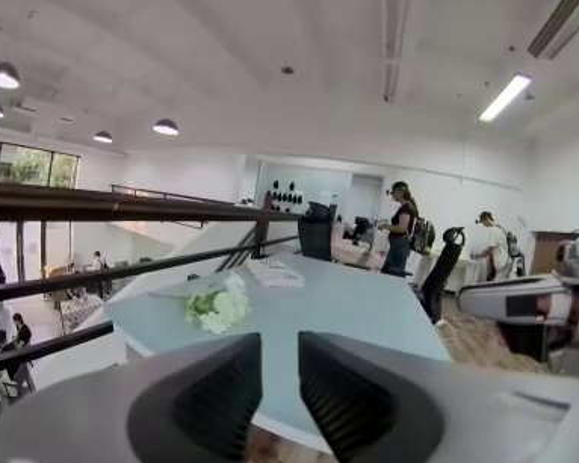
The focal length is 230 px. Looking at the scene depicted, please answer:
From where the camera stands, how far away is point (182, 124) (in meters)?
4.670

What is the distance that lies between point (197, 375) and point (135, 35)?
14.315 ft

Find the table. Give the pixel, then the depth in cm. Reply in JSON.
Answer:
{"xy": [328, 310], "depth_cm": 69.1}

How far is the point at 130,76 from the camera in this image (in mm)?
3306

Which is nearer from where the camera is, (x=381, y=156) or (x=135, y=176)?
(x=381, y=156)

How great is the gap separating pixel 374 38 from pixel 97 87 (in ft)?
17.679

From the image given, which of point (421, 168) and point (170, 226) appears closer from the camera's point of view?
point (421, 168)

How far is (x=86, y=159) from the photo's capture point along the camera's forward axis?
4280 mm

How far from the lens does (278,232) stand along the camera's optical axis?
4625 mm

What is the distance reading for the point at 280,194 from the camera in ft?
18.208

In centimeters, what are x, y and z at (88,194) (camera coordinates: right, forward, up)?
(-51.5, 46.2, 9.1)

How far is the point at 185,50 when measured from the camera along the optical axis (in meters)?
2.826

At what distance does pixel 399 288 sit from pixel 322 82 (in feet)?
12.356

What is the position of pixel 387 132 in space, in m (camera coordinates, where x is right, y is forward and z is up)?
(1.671, 3.482, 1.665)

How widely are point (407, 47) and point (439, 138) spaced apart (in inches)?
65.59

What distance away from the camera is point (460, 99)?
9.129 feet

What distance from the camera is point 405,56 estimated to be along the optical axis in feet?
7.462

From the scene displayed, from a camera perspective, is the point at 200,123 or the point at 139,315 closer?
the point at 139,315
